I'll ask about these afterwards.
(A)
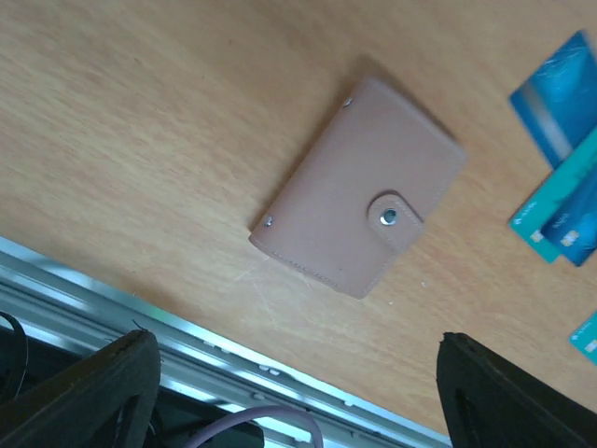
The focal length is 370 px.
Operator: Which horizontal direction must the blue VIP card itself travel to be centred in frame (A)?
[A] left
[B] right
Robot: A
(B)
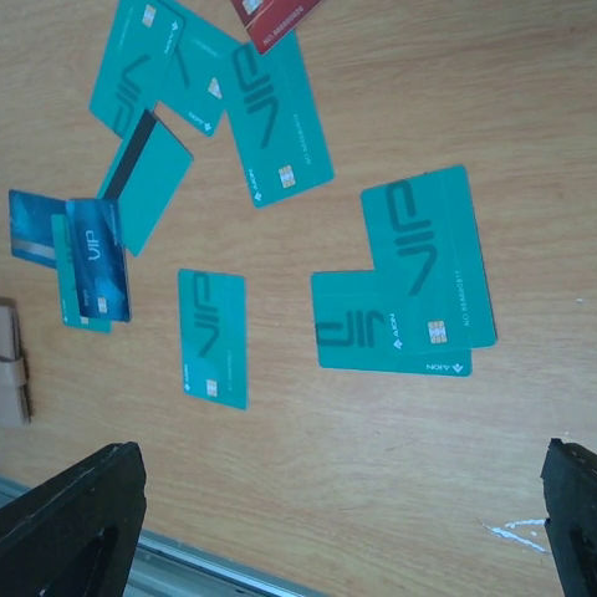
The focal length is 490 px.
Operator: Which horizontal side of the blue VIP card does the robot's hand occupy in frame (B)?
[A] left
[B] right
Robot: B
